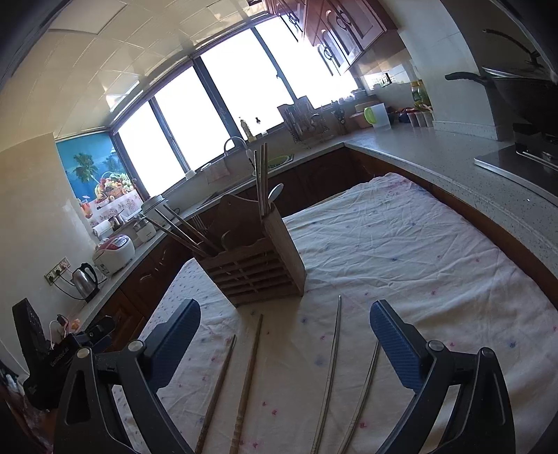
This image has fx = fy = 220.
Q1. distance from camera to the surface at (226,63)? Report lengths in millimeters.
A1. 1540 millimeters

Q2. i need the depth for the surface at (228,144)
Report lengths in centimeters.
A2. 180.8 centimeters

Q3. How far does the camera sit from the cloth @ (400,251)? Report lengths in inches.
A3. 12.2 inches

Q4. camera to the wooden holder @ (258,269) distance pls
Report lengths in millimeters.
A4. 327 millimeters

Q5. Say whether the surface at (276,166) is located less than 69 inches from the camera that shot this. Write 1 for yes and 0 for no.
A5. 1

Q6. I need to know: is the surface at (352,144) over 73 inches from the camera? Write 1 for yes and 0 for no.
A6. 0

